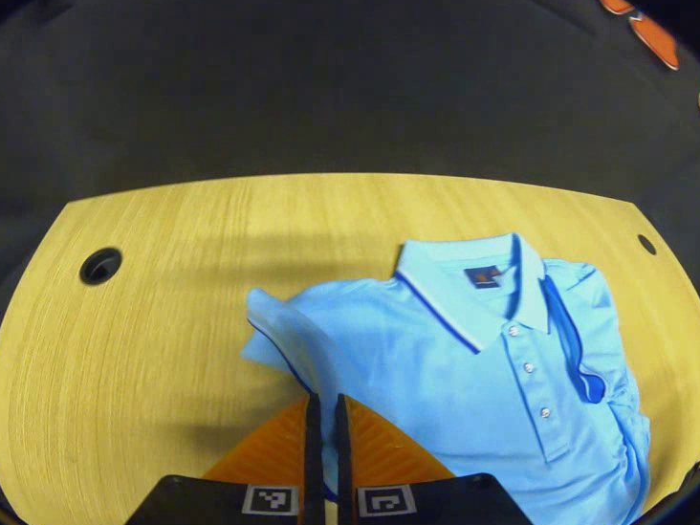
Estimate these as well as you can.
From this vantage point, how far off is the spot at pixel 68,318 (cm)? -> 18.9
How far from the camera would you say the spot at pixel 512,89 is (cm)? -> 24.1
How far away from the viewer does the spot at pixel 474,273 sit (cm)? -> 27.2
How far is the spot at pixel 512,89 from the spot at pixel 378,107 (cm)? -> 15.1
